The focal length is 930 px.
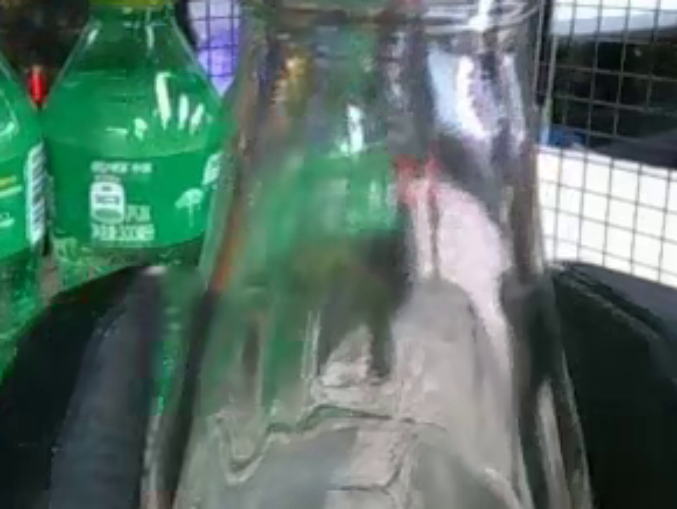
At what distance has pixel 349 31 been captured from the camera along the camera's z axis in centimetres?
8.3

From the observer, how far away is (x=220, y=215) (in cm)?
9.2

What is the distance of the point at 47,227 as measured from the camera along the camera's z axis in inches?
12.12

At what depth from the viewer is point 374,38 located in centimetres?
8.3

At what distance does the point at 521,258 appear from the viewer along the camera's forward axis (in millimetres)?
88

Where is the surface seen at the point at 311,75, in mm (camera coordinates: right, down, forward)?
(-2, -17, 86)

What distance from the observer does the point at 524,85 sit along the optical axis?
9.0 centimetres

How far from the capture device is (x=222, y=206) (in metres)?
0.092

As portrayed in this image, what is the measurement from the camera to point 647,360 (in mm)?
83

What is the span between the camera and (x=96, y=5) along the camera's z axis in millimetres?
289

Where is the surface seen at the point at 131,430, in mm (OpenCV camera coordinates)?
(-20, 17, 89)

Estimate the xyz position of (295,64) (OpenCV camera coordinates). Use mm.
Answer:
(-4, -18, 86)
